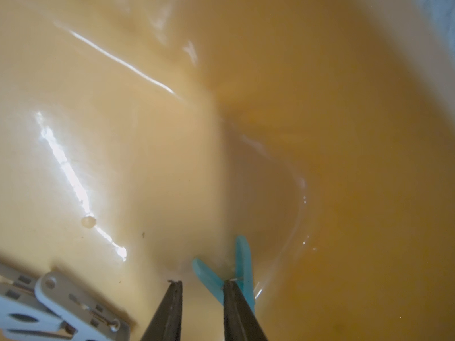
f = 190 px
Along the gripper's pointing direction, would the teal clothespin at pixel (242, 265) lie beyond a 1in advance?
no

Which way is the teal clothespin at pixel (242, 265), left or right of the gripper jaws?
right

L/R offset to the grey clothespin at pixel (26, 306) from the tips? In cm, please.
left: 7.8

